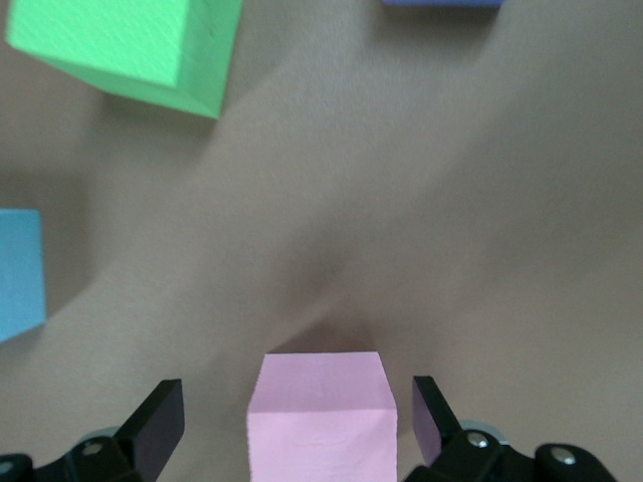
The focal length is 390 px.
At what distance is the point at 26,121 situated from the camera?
0.198m

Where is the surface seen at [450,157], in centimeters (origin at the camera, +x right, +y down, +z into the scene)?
(6.5, -4.4, 20.0)

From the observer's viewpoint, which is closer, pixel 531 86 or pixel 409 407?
pixel 531 86

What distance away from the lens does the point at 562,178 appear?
20.2 cm

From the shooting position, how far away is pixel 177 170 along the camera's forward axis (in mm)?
201

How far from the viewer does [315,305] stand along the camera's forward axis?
0.210 m

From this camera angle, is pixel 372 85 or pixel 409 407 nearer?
pixel 372 85

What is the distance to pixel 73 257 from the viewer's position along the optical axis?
0.207 meters

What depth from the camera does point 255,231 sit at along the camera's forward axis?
0.205 metres

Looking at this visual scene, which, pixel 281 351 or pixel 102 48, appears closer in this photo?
pixel 102 48

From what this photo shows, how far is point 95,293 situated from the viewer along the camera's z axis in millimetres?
209

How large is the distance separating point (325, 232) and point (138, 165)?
0.103 metres

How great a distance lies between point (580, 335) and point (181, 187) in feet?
0.757

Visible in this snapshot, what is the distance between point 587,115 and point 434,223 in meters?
0.095

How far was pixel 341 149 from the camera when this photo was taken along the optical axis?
7.86 inches

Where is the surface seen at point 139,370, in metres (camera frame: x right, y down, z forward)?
(-0.103, 0.071, 0.215)

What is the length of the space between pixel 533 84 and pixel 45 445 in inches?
13.04
